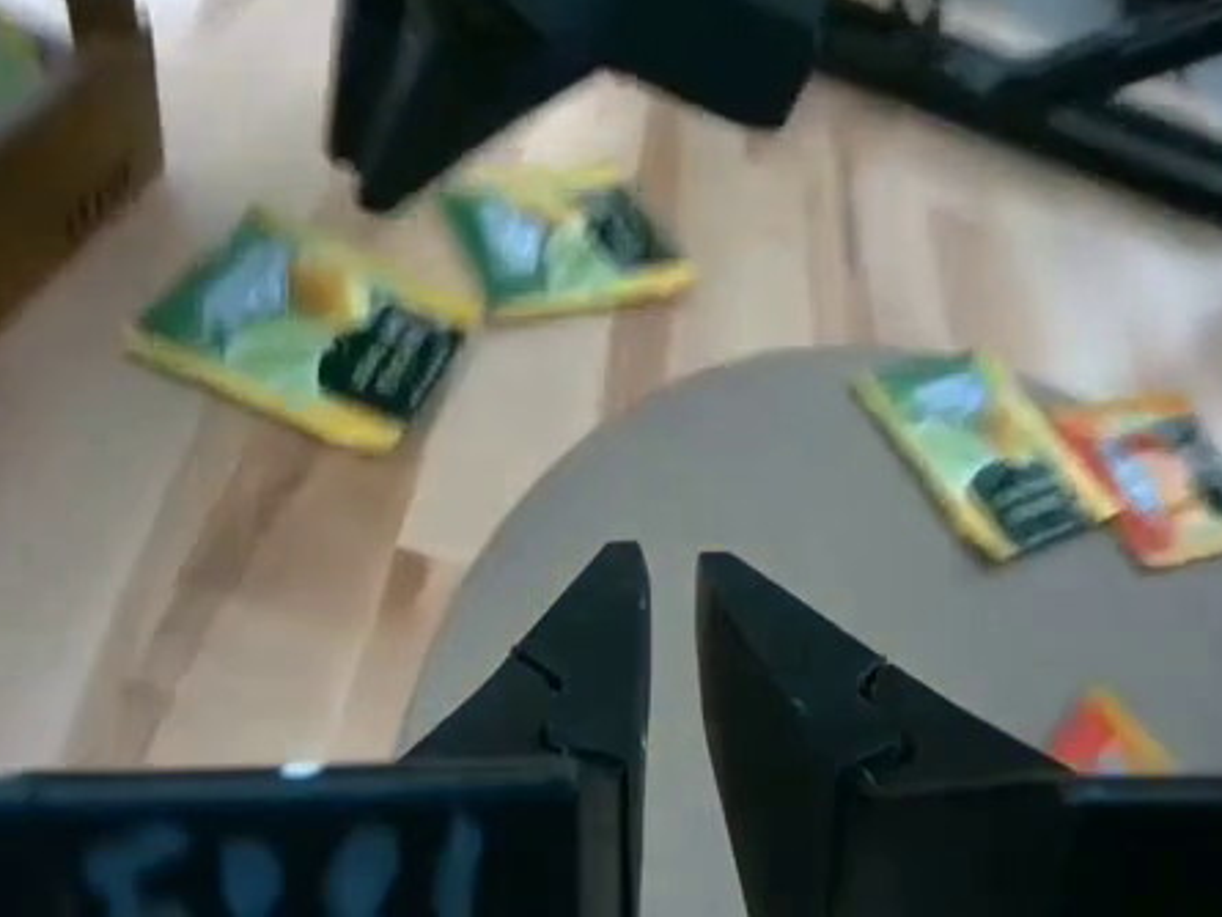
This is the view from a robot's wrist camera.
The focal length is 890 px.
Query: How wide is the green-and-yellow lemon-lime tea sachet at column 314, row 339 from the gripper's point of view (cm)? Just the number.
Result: 7.7
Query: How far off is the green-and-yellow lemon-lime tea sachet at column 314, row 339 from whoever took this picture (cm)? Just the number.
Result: 24.6
